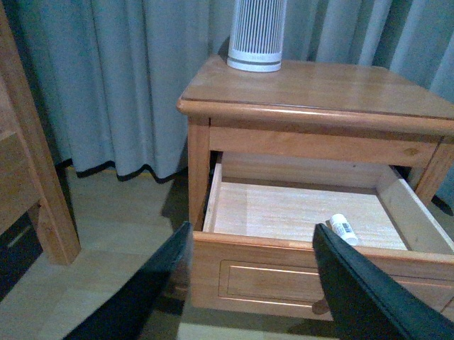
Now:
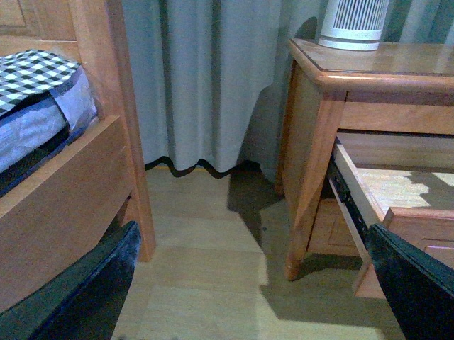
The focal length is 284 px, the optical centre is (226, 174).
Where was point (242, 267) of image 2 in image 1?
hidden
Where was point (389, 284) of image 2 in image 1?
on the gripper
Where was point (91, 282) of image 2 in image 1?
on the gripper
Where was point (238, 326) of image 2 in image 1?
out of view
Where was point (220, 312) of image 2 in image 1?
out of view
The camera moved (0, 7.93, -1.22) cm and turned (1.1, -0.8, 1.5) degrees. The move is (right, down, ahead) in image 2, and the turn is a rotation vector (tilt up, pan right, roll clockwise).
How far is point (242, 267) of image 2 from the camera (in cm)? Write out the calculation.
Match in image 1: hidden, so can't triangulate
Estimated depth ≈ 70.4 cm
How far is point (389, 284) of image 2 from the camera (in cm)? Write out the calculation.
Match in image 1: it moves with the camera, so can't triangulate
Estimated depth ≈ 8.7 cm
